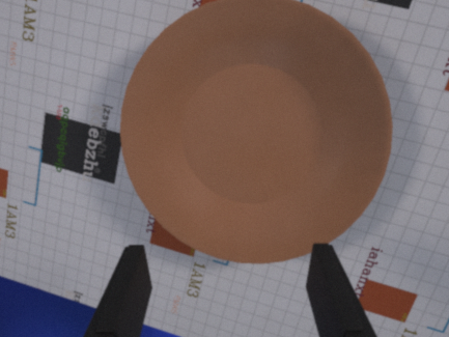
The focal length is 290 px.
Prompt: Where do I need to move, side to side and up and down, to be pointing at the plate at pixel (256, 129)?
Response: Go 0.022 m to the right and 0.012 m up.

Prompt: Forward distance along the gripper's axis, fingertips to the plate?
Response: Close to 0.118 m.

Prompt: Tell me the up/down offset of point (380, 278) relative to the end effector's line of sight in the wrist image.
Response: Nudge it 0.099 m down.

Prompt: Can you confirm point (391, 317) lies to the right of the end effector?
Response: Yep

